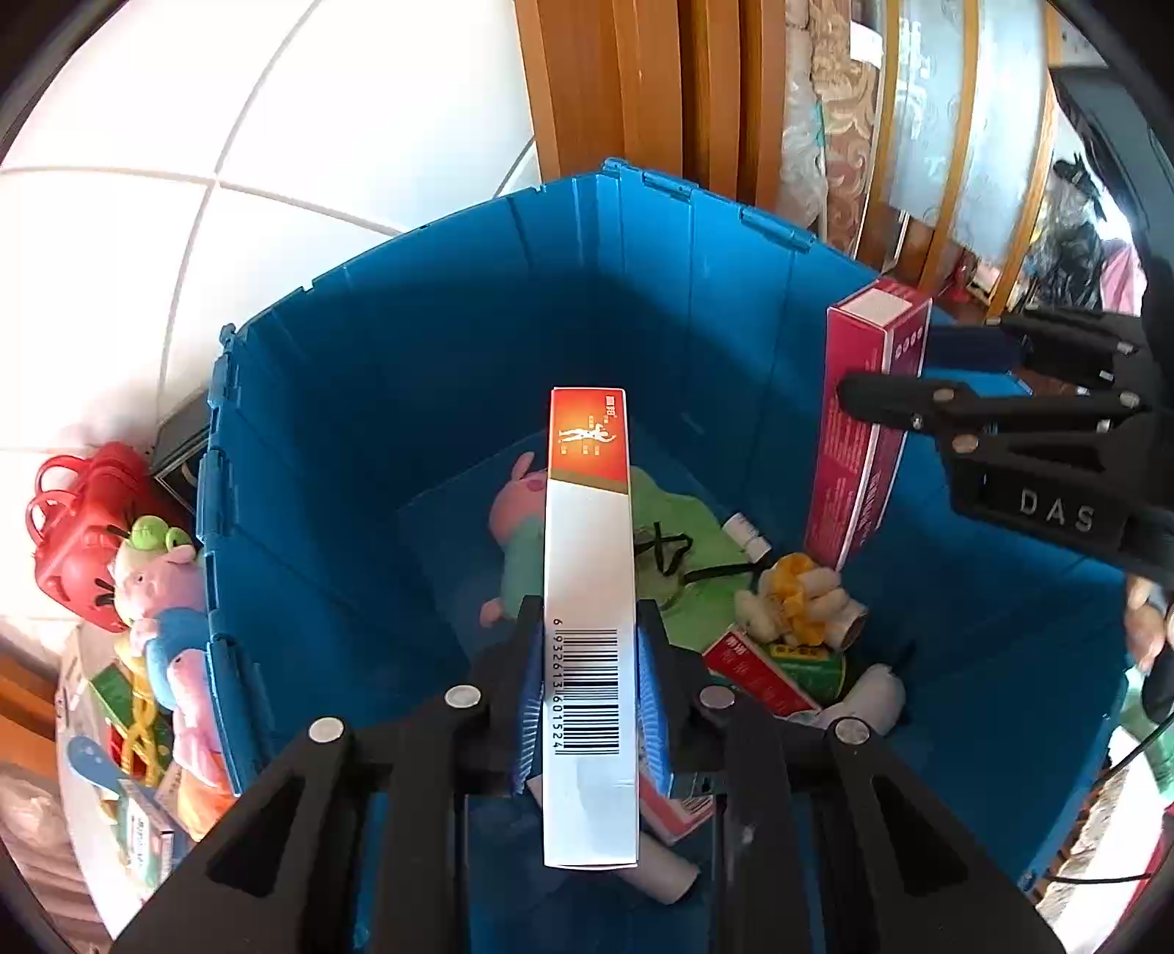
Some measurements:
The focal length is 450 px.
the white-and-orange box width: 22 millimeters.
the yellow toy or the white-and-orange box farther away: The yellow toy.
